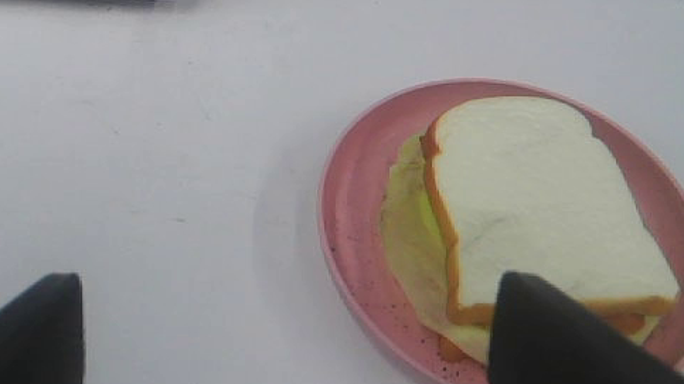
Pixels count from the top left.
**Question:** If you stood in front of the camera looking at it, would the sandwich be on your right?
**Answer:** no

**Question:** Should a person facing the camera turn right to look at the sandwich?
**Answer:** no

